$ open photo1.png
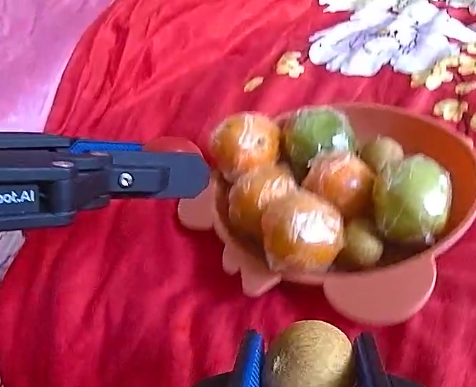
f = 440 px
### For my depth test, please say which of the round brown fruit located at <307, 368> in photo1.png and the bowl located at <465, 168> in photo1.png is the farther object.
bowl

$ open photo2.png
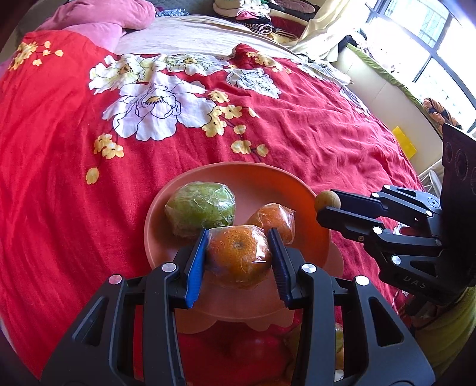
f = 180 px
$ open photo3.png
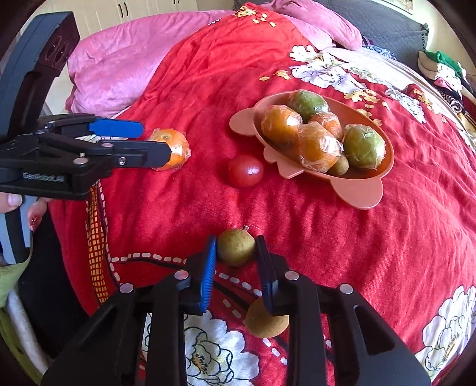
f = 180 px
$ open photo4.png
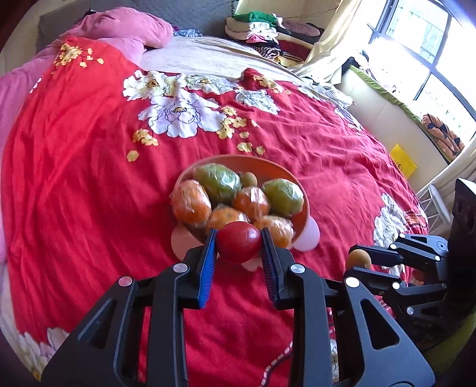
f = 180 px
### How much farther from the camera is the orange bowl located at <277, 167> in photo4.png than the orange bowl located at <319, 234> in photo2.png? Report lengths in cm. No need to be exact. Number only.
9

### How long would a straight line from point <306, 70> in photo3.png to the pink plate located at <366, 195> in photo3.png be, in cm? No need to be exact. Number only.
29

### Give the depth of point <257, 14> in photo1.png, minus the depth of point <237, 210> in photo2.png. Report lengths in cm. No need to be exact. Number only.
29

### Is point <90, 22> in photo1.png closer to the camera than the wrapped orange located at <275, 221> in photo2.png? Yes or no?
No

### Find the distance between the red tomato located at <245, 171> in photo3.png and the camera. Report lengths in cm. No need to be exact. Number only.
14

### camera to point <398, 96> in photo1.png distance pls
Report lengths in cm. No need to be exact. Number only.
29

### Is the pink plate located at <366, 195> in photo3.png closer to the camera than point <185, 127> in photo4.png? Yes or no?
Yes

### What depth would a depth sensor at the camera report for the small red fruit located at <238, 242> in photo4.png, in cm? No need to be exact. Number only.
11

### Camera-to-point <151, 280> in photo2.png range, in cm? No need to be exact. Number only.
6

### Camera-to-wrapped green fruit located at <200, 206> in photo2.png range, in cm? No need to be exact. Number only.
12

